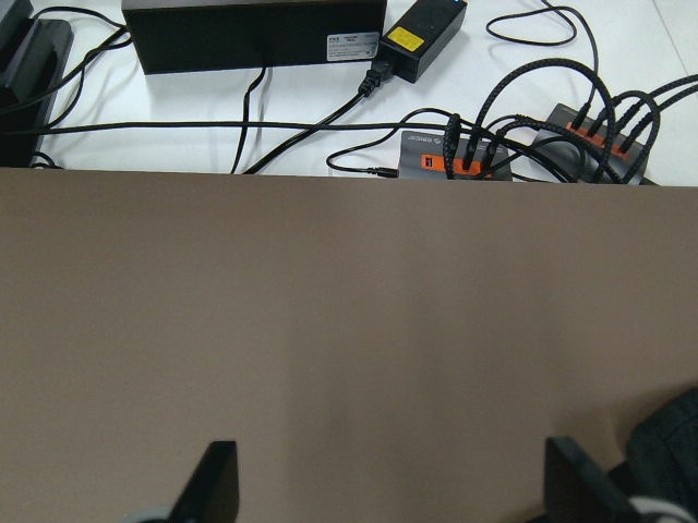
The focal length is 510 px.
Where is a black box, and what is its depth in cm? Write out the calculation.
Location: (180, 35)
Opposite edges: (133, 37), (378, 37)
Apparent span = 378 - 133 = 245 px
True span ≈ 21.9 cm
Depth = focal length × true span / apparent span = 510 × 21.9 / 245 = 45.6 cm
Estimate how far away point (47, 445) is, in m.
0.26
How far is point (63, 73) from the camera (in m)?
0.47
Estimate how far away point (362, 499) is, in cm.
25.2
